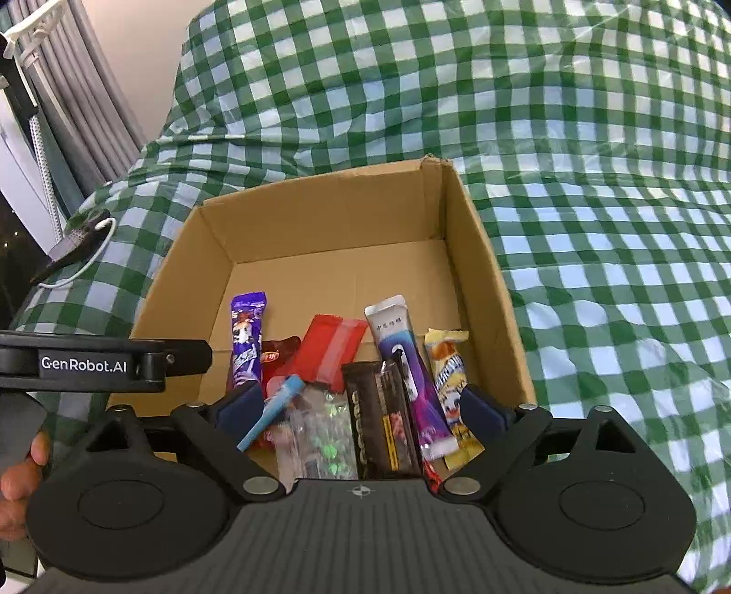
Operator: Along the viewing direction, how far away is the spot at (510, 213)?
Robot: ~16.7 inches
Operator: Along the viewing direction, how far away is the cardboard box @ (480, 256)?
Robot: ~9.4 inches
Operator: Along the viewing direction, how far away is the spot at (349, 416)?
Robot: ~10.2 inches
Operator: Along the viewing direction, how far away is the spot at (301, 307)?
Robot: ~14.1 inches
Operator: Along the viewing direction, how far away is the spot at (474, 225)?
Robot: ~9.8 inches
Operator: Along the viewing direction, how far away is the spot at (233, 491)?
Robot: ~2.2 inches
